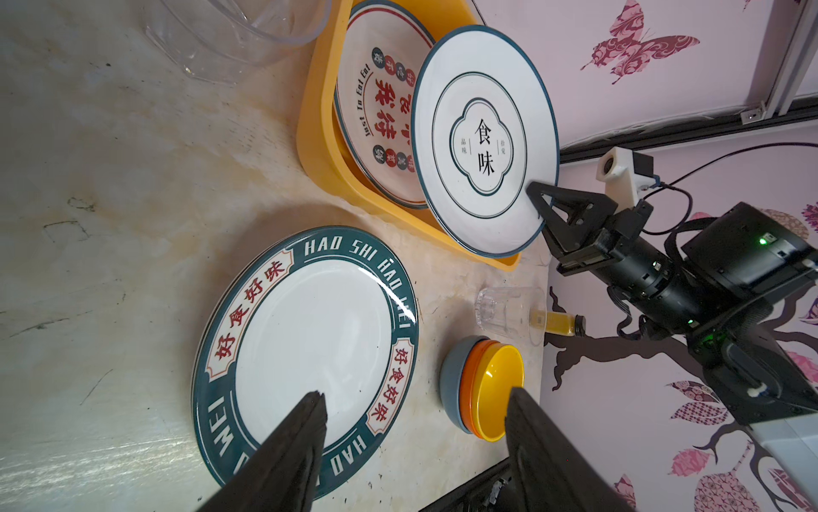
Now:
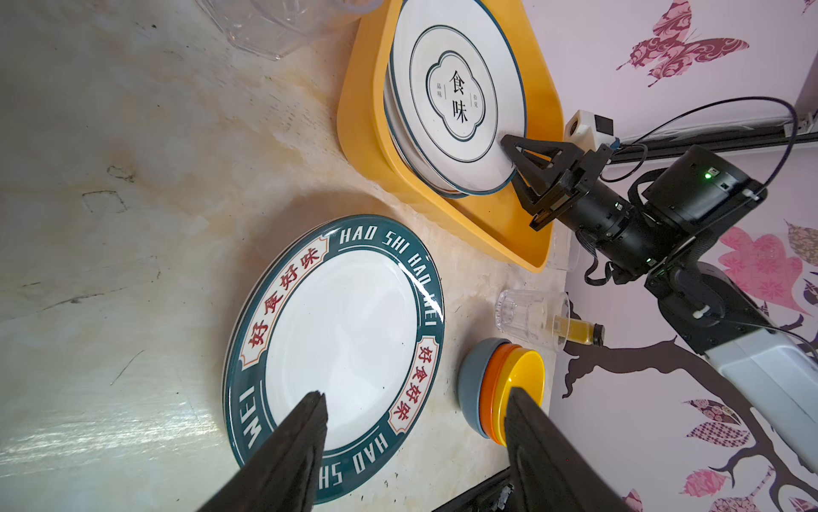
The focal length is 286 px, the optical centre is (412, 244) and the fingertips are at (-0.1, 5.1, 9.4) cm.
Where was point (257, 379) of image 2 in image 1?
[226, 389]
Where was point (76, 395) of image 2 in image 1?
[45, 416]
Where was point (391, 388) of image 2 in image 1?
[368, 391]
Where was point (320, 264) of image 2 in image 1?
[286, 276]
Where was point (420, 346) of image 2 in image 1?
[396, 348]
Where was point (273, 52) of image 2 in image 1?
[228, 80]
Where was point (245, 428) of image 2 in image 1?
[215, 438]
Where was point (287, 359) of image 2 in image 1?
[257, 368]
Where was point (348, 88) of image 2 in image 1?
[306, 107]
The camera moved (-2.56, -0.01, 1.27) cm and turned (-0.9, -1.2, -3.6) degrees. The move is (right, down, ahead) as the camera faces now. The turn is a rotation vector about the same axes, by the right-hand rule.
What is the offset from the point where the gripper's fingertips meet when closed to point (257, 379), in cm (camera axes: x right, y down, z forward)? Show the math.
Same point in image 1: (226, 389)
Lens distortion: small
Corrected for the turn = (226, 389) rotated by (0.9, 1.2, 3.6) degrees = (227, 370)
Parallax in x = 227 - 257 = -30 px
Pixels from centre = 227 - 412 = -185 px
Depth = (focal length * move right - pixels from centre * move ahead) / parallax = (286 * (-2.56) - (-185) * 1.27) / (-30) = (-732.16 - (-234.95)) / (-30) = -497.21 / (-30) = 16.6 cm
Right of the camera ≈ -9.0 cm
Down from the camera ≈ 7.3 cm
From the fingertips = (right, down, depth) - fingertips = (-9.0, 7.3, 16.6) - (-0.1, 5.1, 9.4) = (-8.9, 2.2, 7.2) cm
Between the fingers? no
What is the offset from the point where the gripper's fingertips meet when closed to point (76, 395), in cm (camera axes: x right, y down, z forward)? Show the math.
Same point in image 1: (45, 416)
Lens distortion: small
Corrected for the turn = (45, 416) rotated by (0.9, 1.2, 3.6) degrees = (54, 383)
Parallax in x = 54 - 76 = -22 px
Pixels from centre = 54 - 412 = -358 px
Depth = (focal length * move right - pixels from centre * move ahead) / parallax = (286 * (-2.56) - (-358) * 1.27) / (-22) = (-732.16 - (-454.66)) / (-22) = -277.5 / (-22) = 12.6 cm
Right of the camera ≈ -14.8 cm
Down from the camera ≈ 6.2 cm
From the fingertips = (right, down, depth) - fingertips = (-14.8, 6.2, 12.6) - (-0.1, 5.1, 9.4) = (-14.7, 1.1, 3.2) cm
Between the fingers? no
